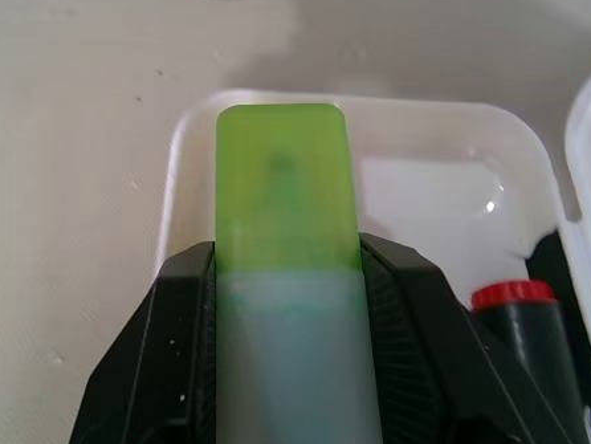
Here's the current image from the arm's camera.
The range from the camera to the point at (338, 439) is 7.8 cm.
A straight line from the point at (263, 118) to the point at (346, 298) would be 4.0 cm long.
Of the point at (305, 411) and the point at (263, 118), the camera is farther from the point at (263, 118).
